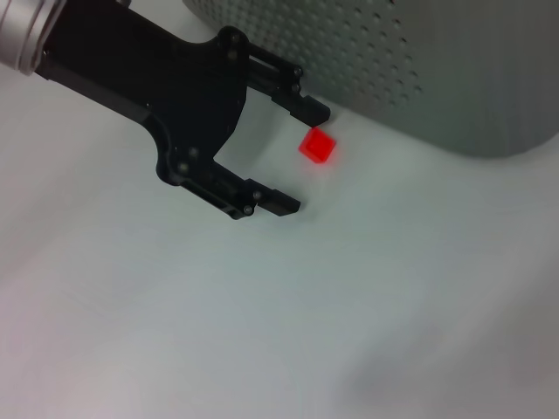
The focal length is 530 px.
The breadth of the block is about 1.9 centimeters.
